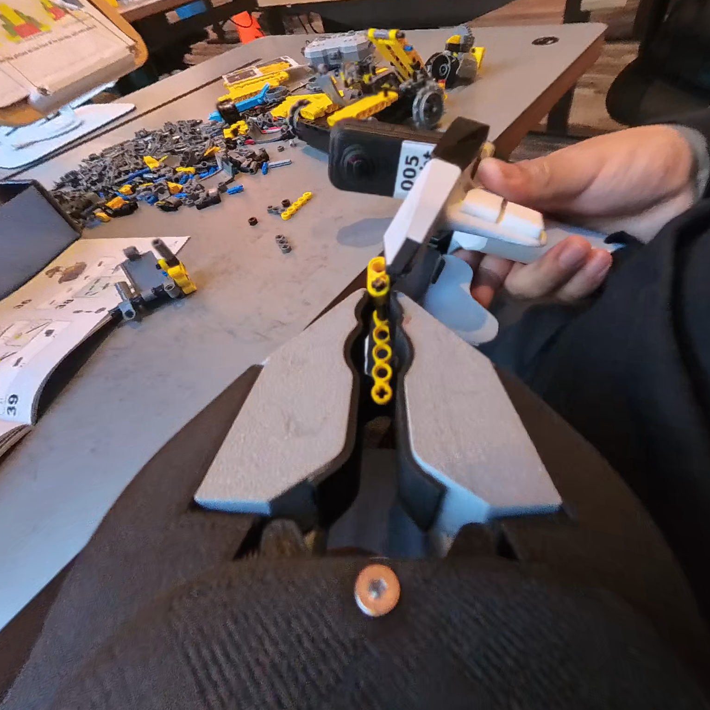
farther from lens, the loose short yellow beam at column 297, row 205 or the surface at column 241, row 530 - the loose short yellow beam at column 297, row 205
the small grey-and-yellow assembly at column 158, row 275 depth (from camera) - 0.29 m
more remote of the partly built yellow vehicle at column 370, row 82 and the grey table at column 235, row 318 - the partly built yellow vehicle
